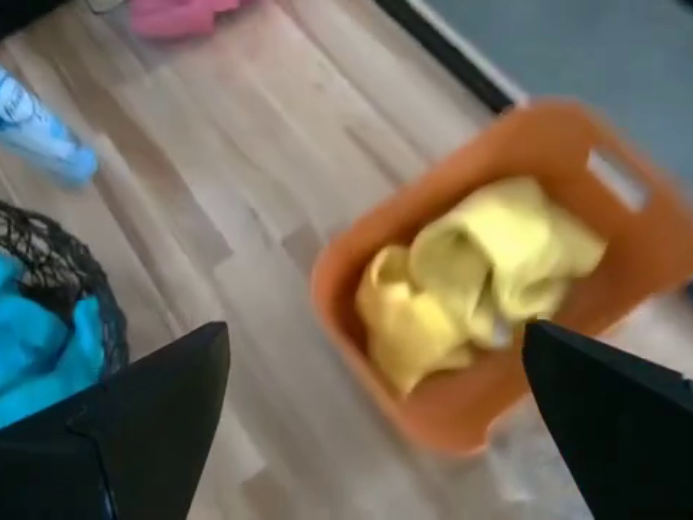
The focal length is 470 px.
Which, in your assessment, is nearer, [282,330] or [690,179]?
[282,330]

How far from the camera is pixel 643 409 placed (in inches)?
2.82

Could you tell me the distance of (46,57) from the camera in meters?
0.60

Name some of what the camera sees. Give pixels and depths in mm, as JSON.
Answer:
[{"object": "yellow towels", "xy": [480, 283], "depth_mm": 400}]

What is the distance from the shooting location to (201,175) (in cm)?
53.1

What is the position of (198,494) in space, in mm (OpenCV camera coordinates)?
(-137, 217, 429)

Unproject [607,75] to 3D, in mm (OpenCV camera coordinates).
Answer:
(853, -604, 1550)

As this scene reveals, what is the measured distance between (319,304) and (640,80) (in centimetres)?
164.9

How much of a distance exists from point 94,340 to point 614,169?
1.503 feet

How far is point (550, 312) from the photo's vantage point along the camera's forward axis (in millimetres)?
428

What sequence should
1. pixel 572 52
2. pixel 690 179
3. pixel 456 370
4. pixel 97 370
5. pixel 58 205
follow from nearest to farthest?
pixel 97 370 < pixel 456 370 < pixel 58 205 < pixel 690 179 < pixel 572 52

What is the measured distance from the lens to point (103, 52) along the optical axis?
23.51 inches

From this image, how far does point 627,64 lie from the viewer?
1557 mm

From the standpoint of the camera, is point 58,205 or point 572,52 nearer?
point 58,205

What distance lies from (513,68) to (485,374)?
143.5 centimetres

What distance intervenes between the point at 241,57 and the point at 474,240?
38.1 centimetres

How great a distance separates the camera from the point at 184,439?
0.08 metres

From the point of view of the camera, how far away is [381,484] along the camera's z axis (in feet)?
1.38
